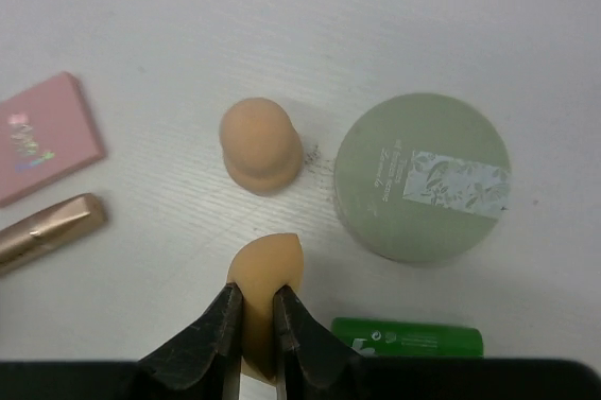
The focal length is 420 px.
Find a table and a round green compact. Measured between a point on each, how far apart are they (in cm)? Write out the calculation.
Table: at (167, 46), depth ≈ 23.0 cm
Round green compact: at (421, 175), depth ≈ 18.3 cm
Gap in the image plane ≈ 14.5 cm
Depth gap = 23.0 − 18.3 = 4.7 cm
Straight-line distance = √(gap in the image plane² + depth gap²) = √(14.5² + 4.7²) = 15.2 cm
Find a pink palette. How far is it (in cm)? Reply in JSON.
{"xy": [31, 153], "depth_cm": 23.1}
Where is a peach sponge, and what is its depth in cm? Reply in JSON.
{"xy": [267, 266], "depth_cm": 13.8}
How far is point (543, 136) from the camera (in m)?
0.202
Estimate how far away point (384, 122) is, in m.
0.185
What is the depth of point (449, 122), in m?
0.182
